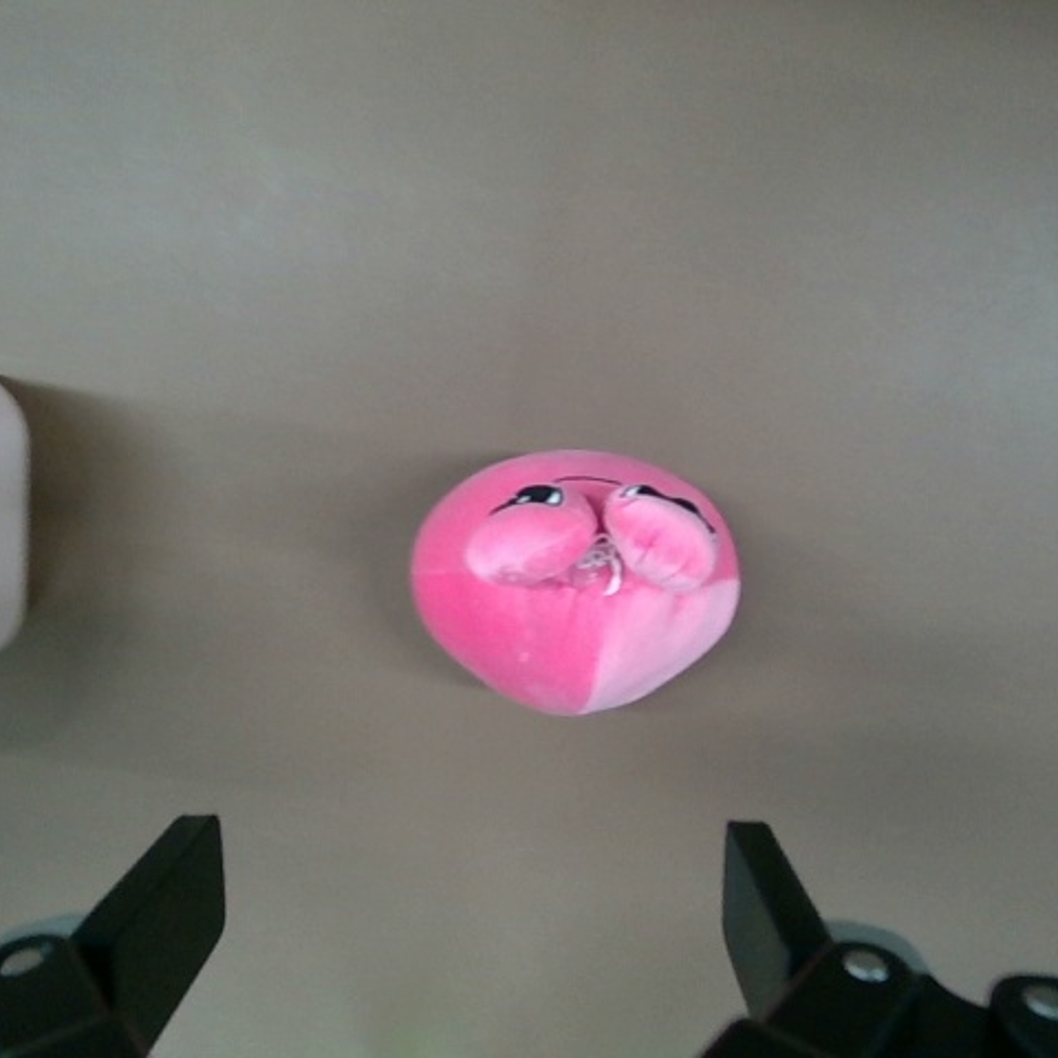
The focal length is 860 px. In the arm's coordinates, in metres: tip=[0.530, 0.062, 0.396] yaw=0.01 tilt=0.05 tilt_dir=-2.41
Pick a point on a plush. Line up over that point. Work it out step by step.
Plush: at (574, 574)
Going straight down, the gripper lands at: (532, 579)
Offset right in the picture ≈ 0.019 m
Offset up in the picture ≈ 0.004 m
Picture right, in the arm's axes = (cos(yaw), sin(yaw)) = (cos(0.01), sin(0.01)) = (1.000, 0.010)
Picture up, in the arm's axes = (-sin(yaw), cos(yaw)) = (-0.010, 1.000)
Move = offset right × picture right + offset up × picture up = 0.019 × (1.000, 0.010) + 0.004 × (-0.010, 1.000) = (0.019, 0.004) m
Target = tip + move = (0.530, 0.062) + (0.019, 0.004) = (0.549, 0.066) m
Length of the move = √(0.019² + 0.004²) = 0.019 m
Lined up already (within 0.02 m)? 0.019 < 0.02, so yes
